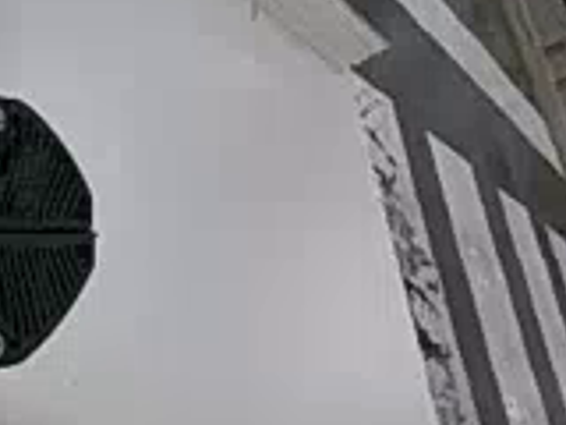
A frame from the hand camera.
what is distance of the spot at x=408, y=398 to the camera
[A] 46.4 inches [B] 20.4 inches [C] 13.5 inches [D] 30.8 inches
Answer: B
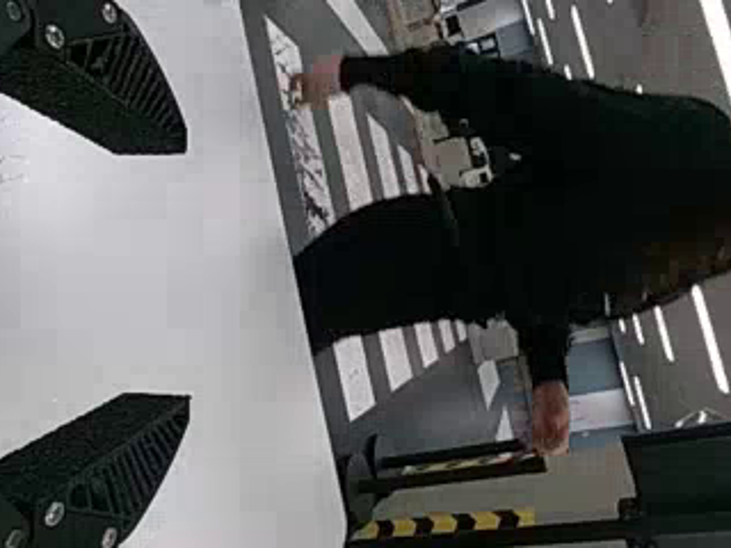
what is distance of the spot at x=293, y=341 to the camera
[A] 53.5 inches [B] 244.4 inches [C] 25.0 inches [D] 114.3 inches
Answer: C
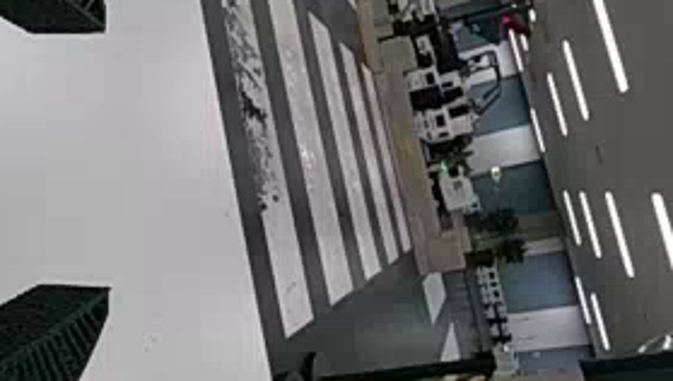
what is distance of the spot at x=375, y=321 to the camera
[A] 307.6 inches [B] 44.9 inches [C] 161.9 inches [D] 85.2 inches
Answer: C
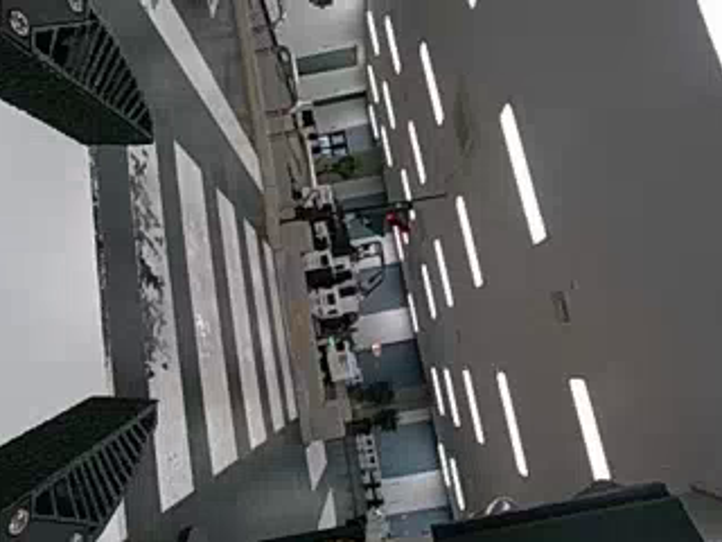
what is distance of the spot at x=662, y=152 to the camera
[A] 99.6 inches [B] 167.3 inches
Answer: A
